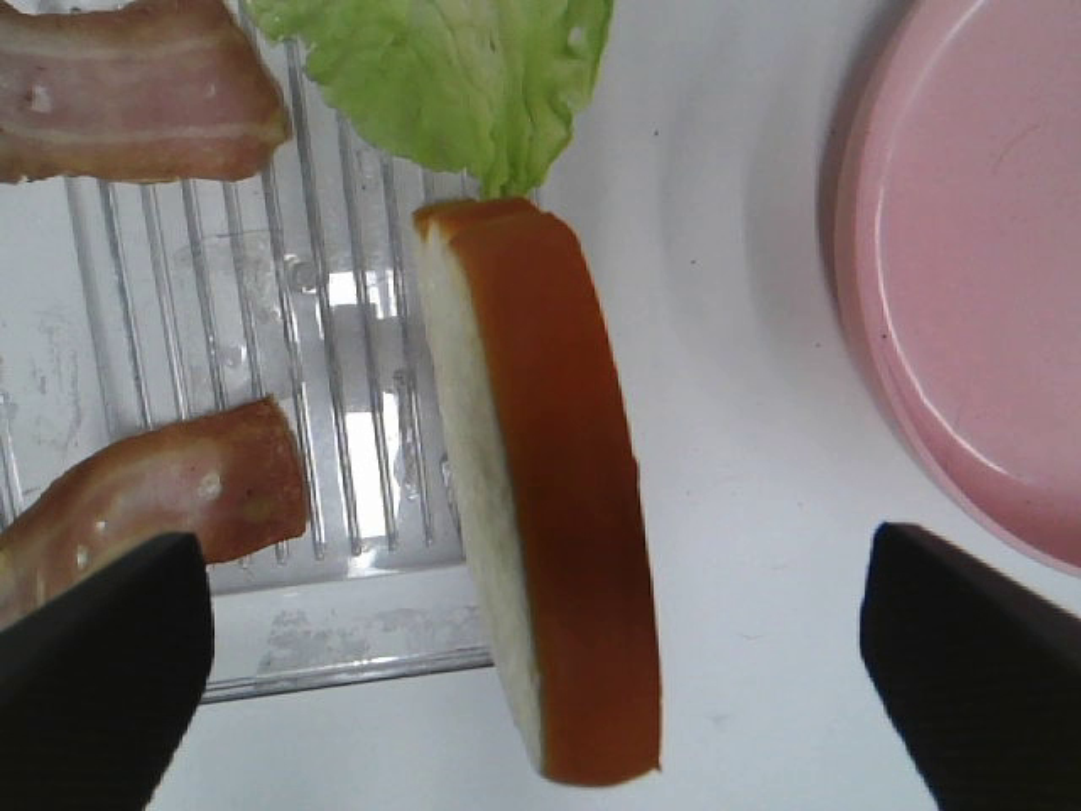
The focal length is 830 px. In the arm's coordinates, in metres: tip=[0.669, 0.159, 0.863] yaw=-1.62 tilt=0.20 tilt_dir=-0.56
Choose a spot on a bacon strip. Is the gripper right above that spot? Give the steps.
Bacon strip: pixel (220, 477)
Going straight down, the gripper lands at: (536, 587)
Offset right in the image ≈ -0.077 m
Offset up in the image ≈ -0.024 m, after correcting for the viewing angle (in raw pixels, the point is above the landing spot)
Image right, in the arm's axes = (cos(yaw), sin(yaw)) = (cos(-1.62), sin(-1.62)) = (-0.049, -0.999)
Image up, in the arm's axes = (-sin(yaw), cos(yaw)) = (0.999, -0.049)
Move = offset right · image right + offset up · image up = -0.077 · (-0.049, -0.999) + (-0.024) · (0.999, -0.049) = (-0.020, 0.078) m
Goal = tip + move = (0.669, 0.159) + (-0.020, 0.078) = (0.649, 0.237) m
Distance to move = √((-0.020)² + 0.078²) = 0.081 m
Lined up (within 0.02 m)? 0.081 ≥ 0.02, so no
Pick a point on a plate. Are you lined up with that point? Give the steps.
Plate: pixel (958, 201)
Going straight down, the gripper lands at: (536, 587)
Offset right in the image ≈ 0.139 m
Offset up in the image ≈ 0.059 m
Image right, in the arm's axes = (cos(yaw), sin(yaw)) = (cos(-1.62), sin(-1.62)) = (-0.049, -0.999)
Image up, in the arm's axes = (-sin(yaw), cos(yaw)) = (0.999, -0.049)
Move = offset right · image right + offset up · image up = 0.139 · (-0.049, -0.999) + 0.059 · (0.999, -0.049) = (0.052, -0.142) m
Goal = tip + move = (0.669, 0.159) + (0.052, -0.142) = (0.721, 0.017) m
Distance to move = √(0.052² + (-0.142)²) = 0.151 m
Lined up (within 0.02 m)? 0.151 ≥ 0.02, so no
